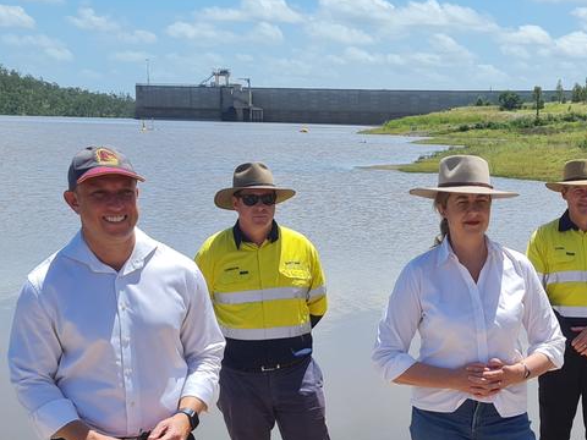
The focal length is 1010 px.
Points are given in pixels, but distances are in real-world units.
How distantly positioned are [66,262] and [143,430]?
631 millimetres

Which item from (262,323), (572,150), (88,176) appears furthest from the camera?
(572,150)

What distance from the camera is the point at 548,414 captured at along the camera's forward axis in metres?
5.53

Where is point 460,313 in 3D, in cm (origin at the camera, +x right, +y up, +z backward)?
(66, -37, -393)

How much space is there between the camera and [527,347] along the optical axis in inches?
161

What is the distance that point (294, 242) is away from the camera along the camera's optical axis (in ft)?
18.8

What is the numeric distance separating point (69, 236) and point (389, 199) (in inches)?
406

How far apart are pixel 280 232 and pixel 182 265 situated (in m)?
2.09

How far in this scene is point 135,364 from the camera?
357 centimetres

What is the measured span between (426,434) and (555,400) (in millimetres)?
1760

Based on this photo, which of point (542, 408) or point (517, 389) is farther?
point (542, 408)

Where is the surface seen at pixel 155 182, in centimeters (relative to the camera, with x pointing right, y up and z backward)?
(-478, 133, -3739)

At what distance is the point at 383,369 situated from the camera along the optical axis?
4001 millimetres

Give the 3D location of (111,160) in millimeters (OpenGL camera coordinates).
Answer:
(-601, 201, -3579)

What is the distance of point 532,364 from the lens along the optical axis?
3.93m

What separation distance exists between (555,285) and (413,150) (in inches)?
2175

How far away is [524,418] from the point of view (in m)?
4.00

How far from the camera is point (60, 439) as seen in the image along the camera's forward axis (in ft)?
11.8

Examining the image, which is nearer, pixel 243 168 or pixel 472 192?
pixel 472 192

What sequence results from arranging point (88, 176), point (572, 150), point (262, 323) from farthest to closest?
point (572, 150)
point (262, 323)
point (88, 176)

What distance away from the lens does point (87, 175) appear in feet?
11.6

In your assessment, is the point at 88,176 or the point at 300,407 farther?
the point at 300,407

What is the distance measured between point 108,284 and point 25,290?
26cm
